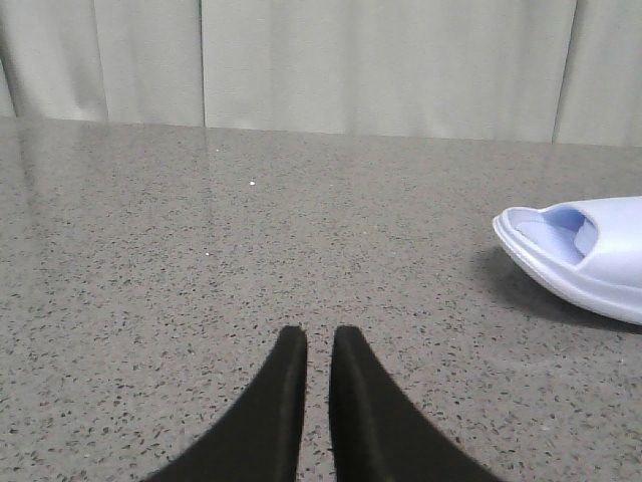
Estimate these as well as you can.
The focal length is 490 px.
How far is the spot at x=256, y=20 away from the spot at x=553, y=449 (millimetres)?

510

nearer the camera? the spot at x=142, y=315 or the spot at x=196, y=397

spot at x=196, y=397

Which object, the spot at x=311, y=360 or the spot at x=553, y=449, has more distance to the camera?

spot at x=311, y=360

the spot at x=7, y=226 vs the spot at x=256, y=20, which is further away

spot at x=256, y=20

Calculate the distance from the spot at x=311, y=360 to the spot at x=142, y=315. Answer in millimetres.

95

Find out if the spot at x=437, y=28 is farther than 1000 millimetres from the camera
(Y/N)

N.

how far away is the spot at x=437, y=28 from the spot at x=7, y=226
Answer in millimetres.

479

